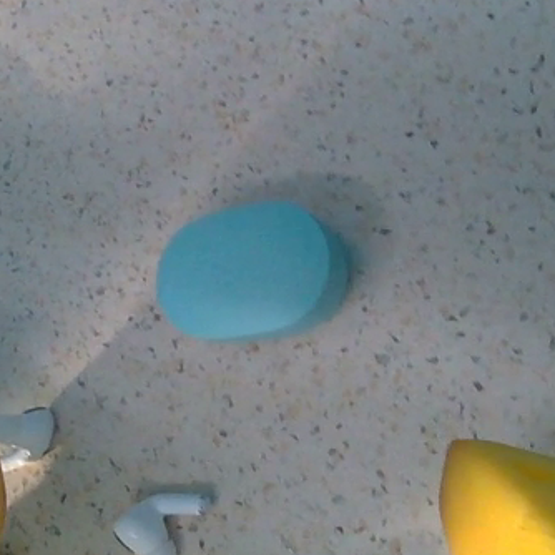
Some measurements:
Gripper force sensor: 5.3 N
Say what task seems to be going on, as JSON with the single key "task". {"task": "possibly approaching or picking up the blue rounded object"}
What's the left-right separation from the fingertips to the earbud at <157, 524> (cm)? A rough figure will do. Left: 2 cm.
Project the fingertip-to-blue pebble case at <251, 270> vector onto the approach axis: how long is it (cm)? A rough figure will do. About 10 cm.
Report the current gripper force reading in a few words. 5.3 N
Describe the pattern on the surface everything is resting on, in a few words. Small dark and tan speckles
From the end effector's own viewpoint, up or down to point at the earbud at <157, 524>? Down.
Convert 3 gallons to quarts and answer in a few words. 12 quarts
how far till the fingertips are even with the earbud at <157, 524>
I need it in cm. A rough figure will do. About 8 cm.
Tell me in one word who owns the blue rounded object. Unknown
